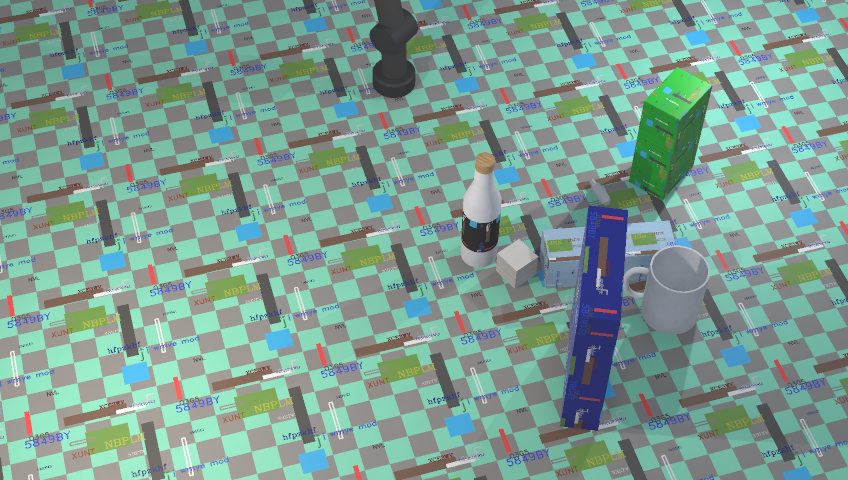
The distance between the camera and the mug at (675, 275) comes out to 2.3 meters.
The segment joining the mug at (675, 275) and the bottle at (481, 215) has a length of 0.3 meters.
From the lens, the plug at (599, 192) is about 2.5 meters away.
